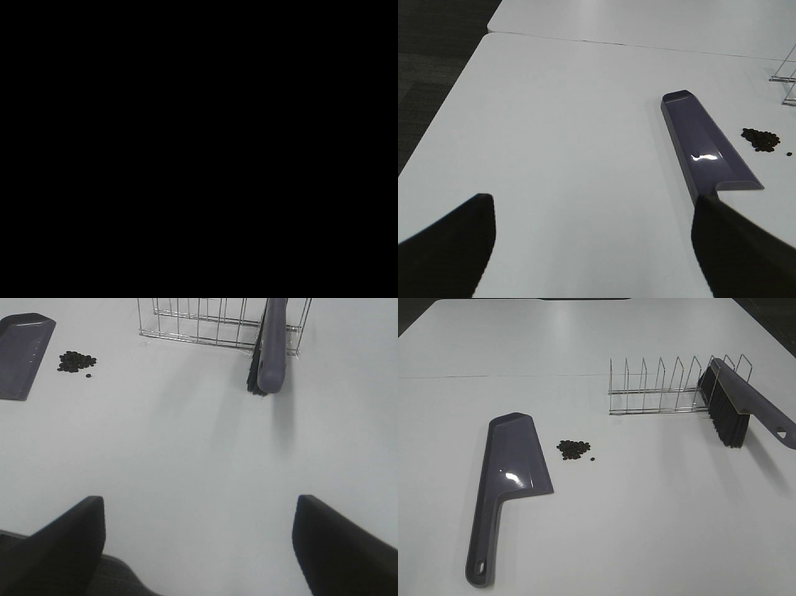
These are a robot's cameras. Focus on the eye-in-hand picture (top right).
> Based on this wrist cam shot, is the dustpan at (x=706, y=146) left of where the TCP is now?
Nope
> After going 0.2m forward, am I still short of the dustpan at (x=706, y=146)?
Yep
